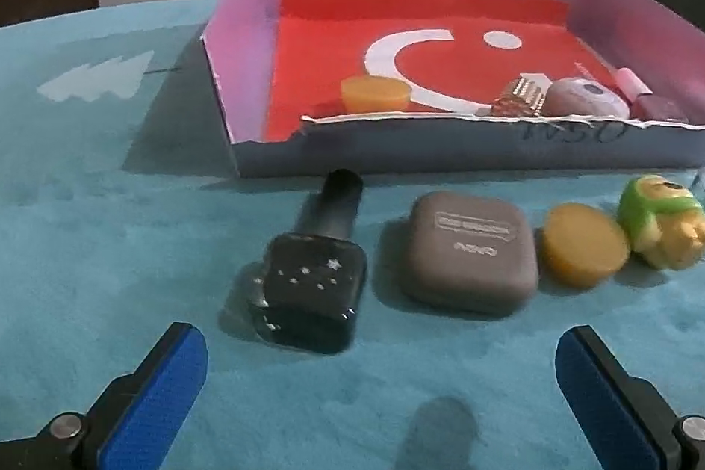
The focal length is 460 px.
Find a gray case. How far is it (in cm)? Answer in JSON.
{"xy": [471, 249], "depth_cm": 15.7}
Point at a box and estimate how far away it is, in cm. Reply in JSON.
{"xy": [620, 23], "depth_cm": 34.7}
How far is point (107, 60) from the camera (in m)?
0.295
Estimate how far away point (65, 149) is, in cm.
21.2
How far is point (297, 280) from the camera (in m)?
0.140
